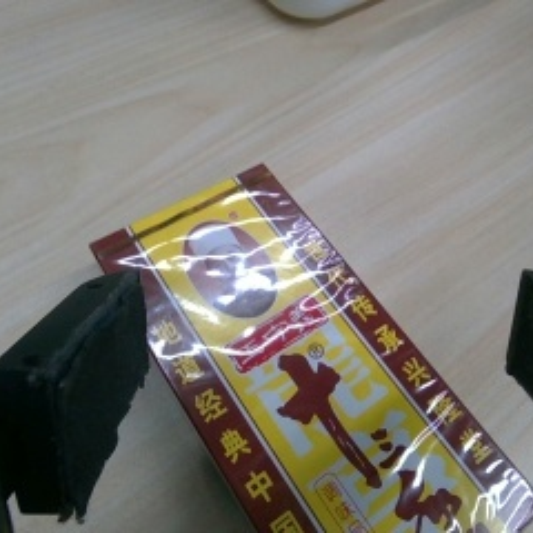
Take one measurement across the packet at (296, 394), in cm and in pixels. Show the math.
Actual size ≈ 5.8 cm
Endpoints: (216, 461), (391, 317)
Size in the image = √((391 - 216)² + (461 - 317)²) = 227 px
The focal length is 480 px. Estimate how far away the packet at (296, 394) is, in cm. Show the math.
Distance from the camera = focal length × actual size / size in the image = 480 × 5.8 / 227 = 12.3 cm
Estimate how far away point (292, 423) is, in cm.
11.6
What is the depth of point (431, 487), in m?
0.112
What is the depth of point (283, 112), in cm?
20.2
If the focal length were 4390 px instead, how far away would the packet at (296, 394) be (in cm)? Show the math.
Distance from the camera = focal length × actual size / size in the image = 4390 × 5.8 / 227 = 112.2 cm
